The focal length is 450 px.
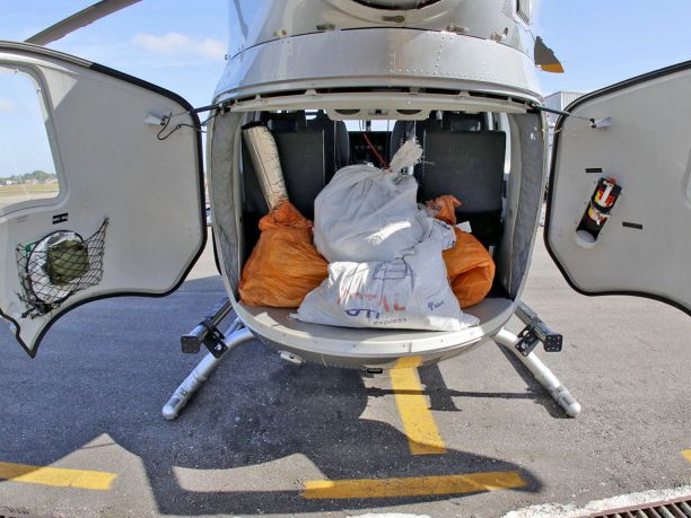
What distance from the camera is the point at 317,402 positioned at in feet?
10.4

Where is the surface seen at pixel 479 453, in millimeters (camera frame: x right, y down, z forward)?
(773, 1117, 2576)

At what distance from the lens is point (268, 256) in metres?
2.72

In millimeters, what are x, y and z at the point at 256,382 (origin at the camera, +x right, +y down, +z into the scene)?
(-653, 920, 3469)

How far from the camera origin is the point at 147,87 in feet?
8.97

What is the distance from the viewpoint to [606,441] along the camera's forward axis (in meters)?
2.60

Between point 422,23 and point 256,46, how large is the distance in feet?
2.45

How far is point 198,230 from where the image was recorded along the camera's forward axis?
299 cm

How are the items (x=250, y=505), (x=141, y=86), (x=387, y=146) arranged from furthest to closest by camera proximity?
1. (x=387, y=146)
2. (x=141, y=86)
3. (x=250, y=505)

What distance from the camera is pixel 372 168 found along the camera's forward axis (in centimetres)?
277

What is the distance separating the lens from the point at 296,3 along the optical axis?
1880 millimetres

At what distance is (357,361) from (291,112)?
2544 millimetres

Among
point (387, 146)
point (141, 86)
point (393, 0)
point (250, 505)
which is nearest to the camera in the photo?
point (393, 0)

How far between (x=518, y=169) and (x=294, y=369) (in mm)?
2240

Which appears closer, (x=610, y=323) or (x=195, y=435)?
(x=195, y=435)

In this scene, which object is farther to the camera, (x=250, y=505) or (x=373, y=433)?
(x=373, y=433)

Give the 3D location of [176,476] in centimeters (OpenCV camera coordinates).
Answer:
(-88, 115, 248)

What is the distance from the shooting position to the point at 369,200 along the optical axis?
2.62 meters

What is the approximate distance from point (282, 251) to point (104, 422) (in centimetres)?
160

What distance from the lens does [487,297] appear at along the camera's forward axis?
2.82 m

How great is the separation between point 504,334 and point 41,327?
263 centimetres

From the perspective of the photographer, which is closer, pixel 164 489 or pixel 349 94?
pixel 349 94

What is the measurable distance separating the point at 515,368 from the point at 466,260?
4.73 feet
